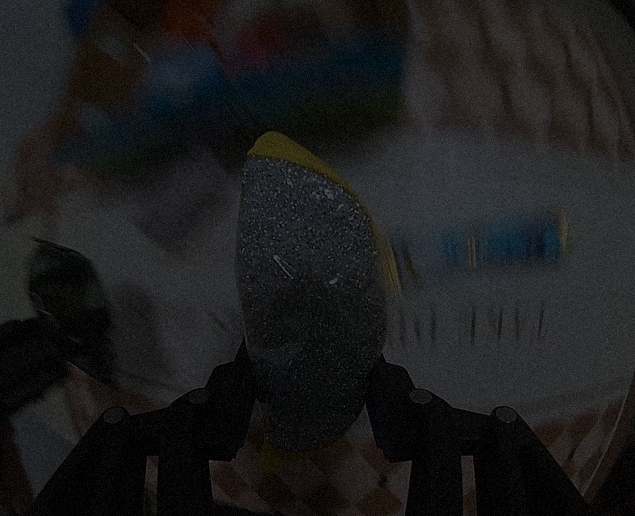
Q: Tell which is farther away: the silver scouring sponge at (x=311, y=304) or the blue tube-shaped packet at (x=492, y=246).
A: The blue tube-shaped packet
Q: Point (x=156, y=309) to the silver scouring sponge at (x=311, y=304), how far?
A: 0.314 m
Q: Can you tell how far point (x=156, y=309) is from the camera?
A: 0.321 m
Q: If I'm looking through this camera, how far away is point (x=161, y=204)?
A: 0.318 m
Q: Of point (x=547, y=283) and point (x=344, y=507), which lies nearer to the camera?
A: Point (x=547, y=283)
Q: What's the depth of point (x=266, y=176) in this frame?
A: 0.083 m
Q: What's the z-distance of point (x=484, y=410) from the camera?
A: 0.244 m
